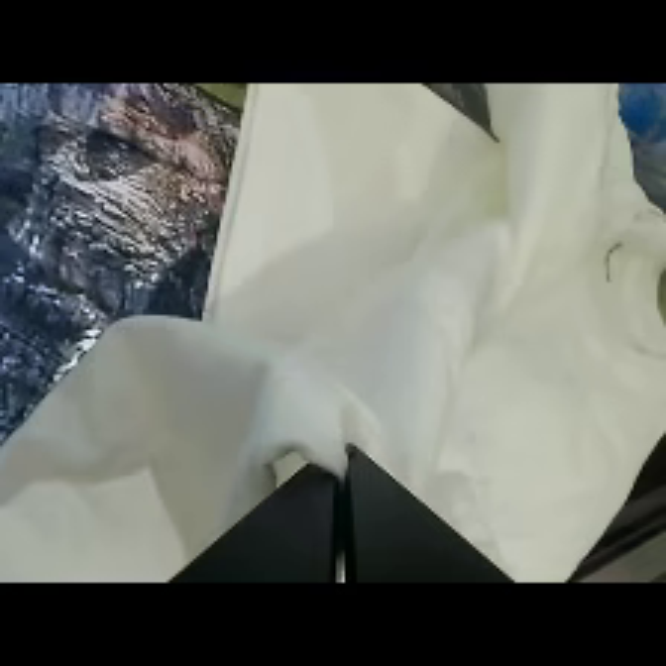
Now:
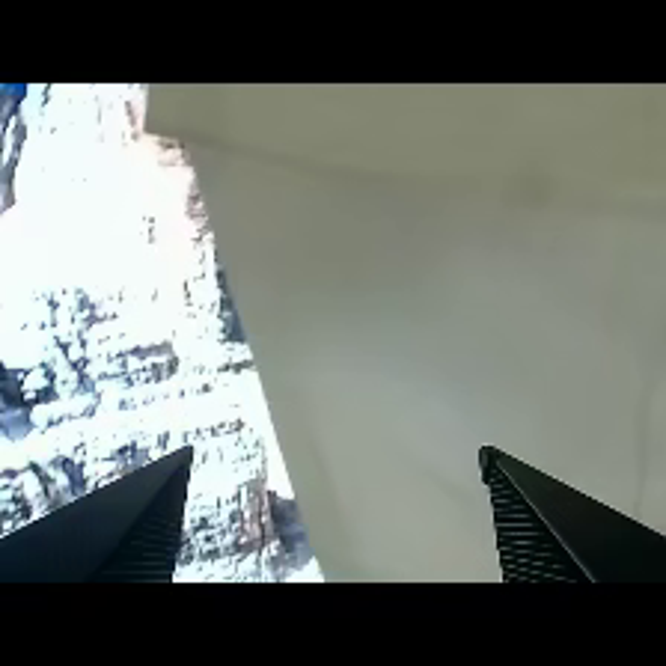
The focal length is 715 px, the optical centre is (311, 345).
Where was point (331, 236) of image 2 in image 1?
out of view
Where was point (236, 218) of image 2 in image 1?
out of view
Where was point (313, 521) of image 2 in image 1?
out of view
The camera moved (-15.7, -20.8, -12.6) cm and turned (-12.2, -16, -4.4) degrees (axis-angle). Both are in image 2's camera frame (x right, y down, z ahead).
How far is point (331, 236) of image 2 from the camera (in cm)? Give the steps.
Match in image 1: out of view, so can't triangulate
Estimated depth: about 34.6 cm
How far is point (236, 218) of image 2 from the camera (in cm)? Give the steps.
Match in image 1: out of view, so can't triangulate
Estimated depth: about 32.8 cm
